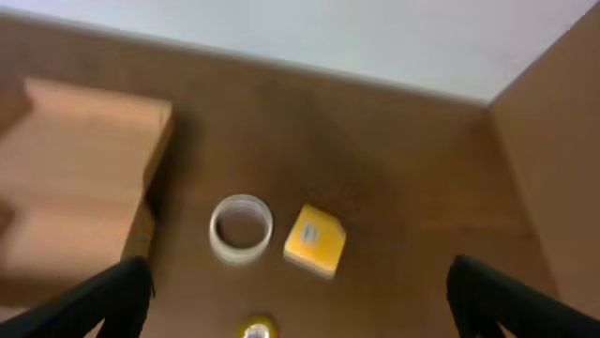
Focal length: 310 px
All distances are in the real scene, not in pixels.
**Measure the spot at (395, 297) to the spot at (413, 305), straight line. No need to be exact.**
31 mm.

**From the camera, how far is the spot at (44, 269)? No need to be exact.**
387 mm.

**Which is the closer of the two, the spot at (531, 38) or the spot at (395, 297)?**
The spot at (395, 297).

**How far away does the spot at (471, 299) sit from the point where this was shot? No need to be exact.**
82 mm.

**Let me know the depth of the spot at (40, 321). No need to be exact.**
60 mm.

